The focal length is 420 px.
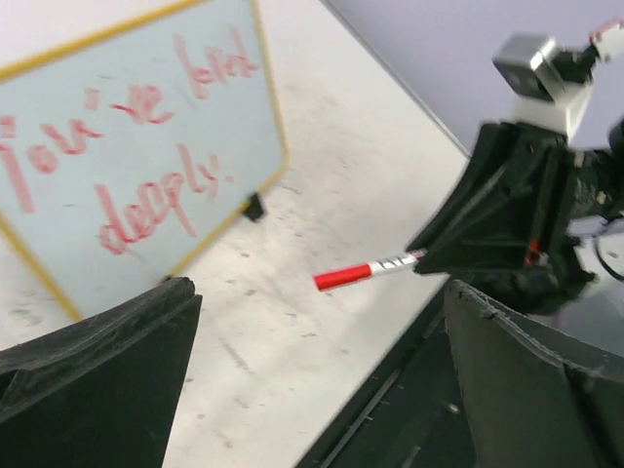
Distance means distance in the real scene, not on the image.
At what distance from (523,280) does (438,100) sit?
47.3cm

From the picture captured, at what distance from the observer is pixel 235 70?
42.9 centimetres

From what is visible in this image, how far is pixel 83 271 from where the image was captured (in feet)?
1.10

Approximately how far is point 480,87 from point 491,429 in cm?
78.3

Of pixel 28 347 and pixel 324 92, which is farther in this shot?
pixel 324 92

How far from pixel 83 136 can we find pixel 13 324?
0.570 feet

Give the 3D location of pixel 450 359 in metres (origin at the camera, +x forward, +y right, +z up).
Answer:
(0.533, 0.180, -0.162)

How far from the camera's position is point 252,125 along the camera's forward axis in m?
0.47

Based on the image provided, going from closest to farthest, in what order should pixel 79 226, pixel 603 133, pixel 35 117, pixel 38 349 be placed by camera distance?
pixel 38 349 < pixel 35 117 < pixel 79 226 < pixel 603 133

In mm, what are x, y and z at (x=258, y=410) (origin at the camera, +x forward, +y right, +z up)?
(407, -51, -171)

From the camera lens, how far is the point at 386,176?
648 millimetres

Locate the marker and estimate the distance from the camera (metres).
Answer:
[366, 273], 0.295 metres

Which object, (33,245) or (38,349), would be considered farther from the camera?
(33,245)

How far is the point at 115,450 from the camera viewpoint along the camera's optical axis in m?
0.10

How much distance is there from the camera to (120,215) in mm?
353

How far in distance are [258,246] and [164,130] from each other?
0.17 m

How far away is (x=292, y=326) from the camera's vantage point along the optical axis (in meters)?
0.46

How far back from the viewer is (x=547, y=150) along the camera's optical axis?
0.27 meters
